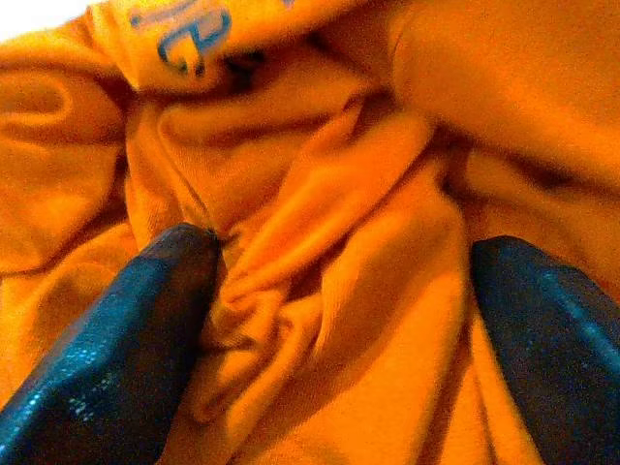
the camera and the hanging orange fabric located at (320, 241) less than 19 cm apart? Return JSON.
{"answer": true}
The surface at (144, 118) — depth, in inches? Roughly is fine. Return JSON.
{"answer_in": 4}
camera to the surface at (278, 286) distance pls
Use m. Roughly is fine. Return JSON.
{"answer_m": 0.08}
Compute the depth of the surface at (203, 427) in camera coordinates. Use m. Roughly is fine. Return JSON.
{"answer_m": 0.08}
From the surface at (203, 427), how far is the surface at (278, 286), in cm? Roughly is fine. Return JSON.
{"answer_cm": 3}
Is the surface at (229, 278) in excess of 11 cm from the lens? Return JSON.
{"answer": false}
